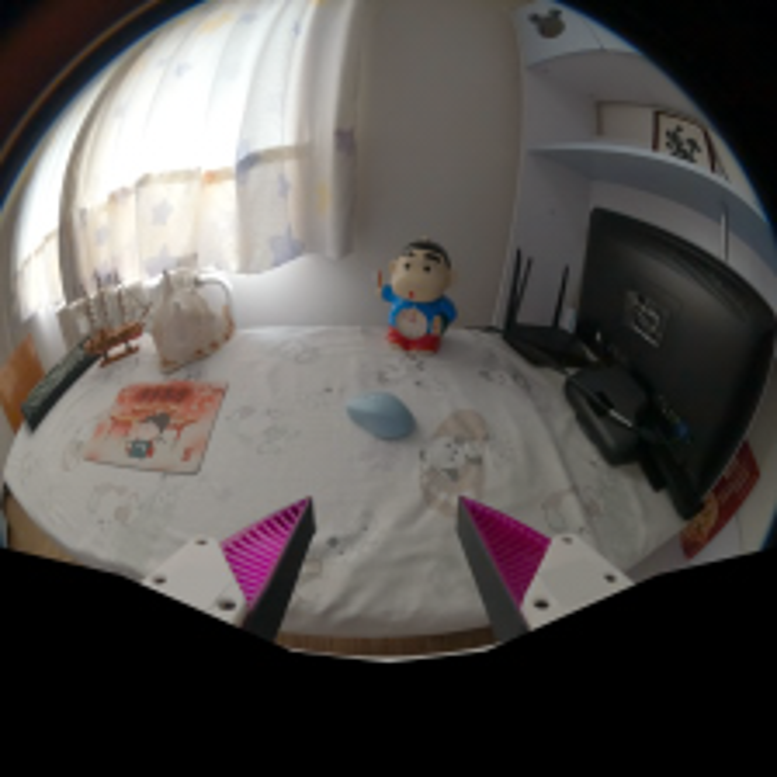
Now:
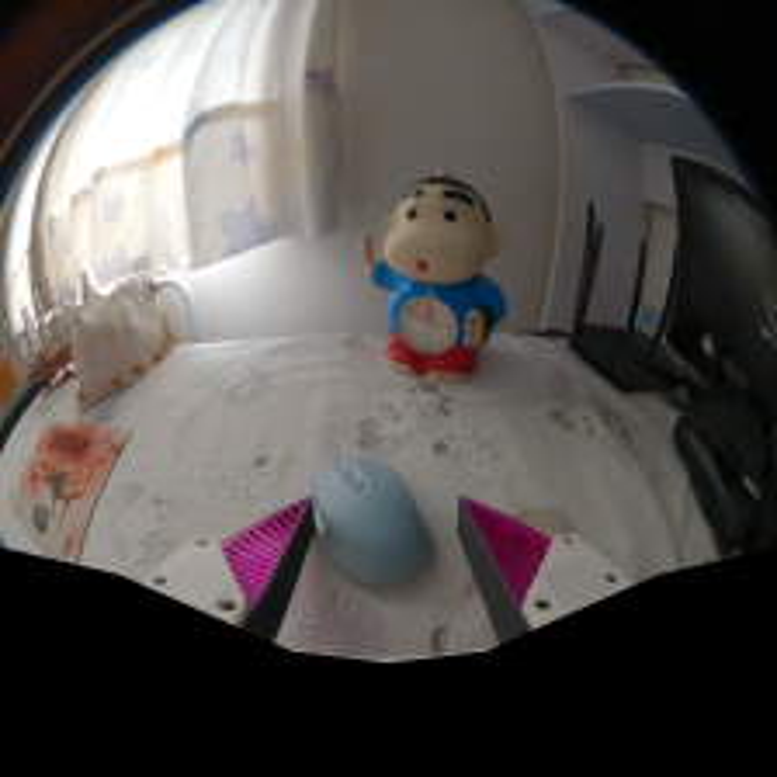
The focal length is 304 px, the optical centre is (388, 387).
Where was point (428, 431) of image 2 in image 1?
[412, 376]
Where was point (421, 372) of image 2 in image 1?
[407, 349]
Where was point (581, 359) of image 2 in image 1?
[509, 345]
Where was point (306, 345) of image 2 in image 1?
[336, 332]
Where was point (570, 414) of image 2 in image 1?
[492, 373]
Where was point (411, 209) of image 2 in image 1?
[406, 263]
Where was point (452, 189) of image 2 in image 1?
[429, 252]
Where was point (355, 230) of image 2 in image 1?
[364, 254]
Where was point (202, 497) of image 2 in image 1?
[299, 406]
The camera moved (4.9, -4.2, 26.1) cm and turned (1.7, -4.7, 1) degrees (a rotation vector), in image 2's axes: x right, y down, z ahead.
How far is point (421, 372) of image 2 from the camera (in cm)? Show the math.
Match in image 1: (407, 349)
Lens distortion: small
Without the rotation = (407, 349) rotated by (-1.7, 4.7, -1) degrees = (432, 357)
Disparity in y = 357 - 372 = -15 px
Pixels from centre = 357 - 387 = -30 px
Depth = (focal length · move down - pixels from centre · move ahead) / disparity = (304 · (-4.2) - (-30) · 26.1) / (-15) = (-1276.8 - (-783)) / (-15) = -493.8 / (-15) = 32.9 cm
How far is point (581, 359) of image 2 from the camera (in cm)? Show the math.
Match in image 1: (509, 345)
Lens distortion: too large to triangulate
Depth ≈ 38.2 cm
